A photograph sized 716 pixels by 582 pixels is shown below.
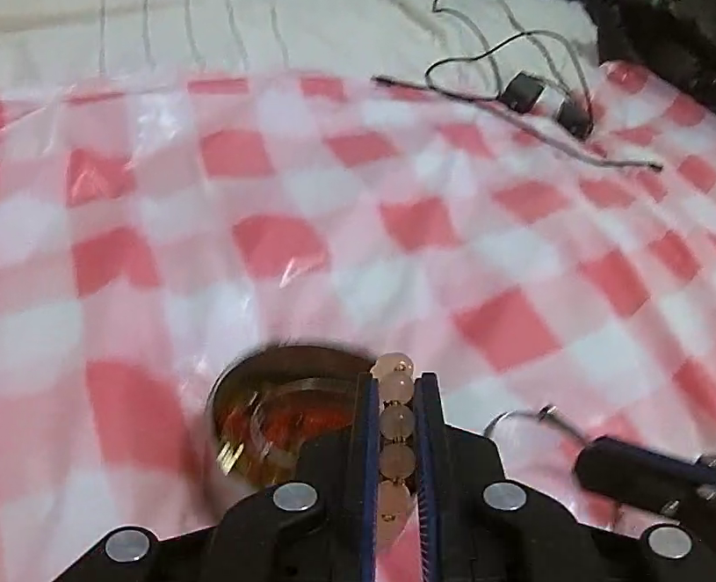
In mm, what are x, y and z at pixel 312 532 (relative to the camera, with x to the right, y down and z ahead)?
(-7, 37, 77)

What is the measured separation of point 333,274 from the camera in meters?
0.339

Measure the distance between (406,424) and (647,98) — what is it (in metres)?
0.778

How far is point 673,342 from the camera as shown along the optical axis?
32.6cm

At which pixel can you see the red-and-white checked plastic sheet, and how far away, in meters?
(41, 299), 0.261 meters

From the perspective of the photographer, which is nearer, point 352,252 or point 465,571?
point 465,571

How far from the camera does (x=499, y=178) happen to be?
18.61 inches

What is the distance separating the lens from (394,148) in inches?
18.31

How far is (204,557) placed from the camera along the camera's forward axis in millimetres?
68

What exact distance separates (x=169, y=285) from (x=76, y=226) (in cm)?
8.5

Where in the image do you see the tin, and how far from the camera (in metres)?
(262, 428), 0.238 metres

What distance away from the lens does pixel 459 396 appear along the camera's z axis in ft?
0.935

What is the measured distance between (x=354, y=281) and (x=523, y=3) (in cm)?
79.9

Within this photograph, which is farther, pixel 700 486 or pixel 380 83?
pixel 380 83

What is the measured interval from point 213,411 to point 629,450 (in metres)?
0.160

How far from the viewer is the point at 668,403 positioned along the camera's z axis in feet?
0.972

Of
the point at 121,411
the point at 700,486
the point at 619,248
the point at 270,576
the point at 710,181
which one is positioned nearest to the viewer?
the point at 270,576

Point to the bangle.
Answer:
[538, 416]

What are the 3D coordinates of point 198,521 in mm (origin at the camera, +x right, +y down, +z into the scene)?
(-69, 99, 211)

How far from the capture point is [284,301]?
12.41 inches

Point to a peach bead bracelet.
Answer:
(395, 428)
